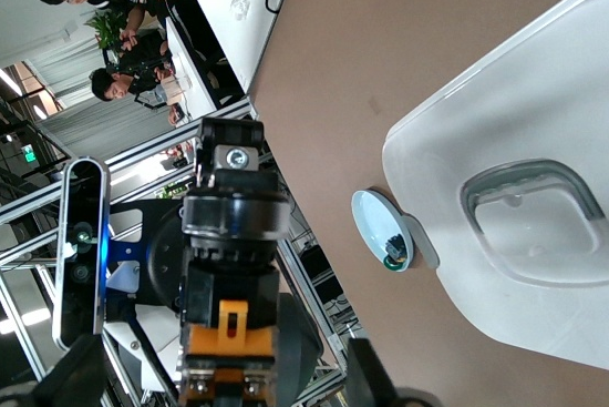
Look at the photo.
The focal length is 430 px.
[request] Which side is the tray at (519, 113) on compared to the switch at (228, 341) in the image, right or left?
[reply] Right.
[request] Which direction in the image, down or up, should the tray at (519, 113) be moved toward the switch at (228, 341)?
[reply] Down.
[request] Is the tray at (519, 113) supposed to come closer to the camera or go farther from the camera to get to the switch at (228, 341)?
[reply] Closer.
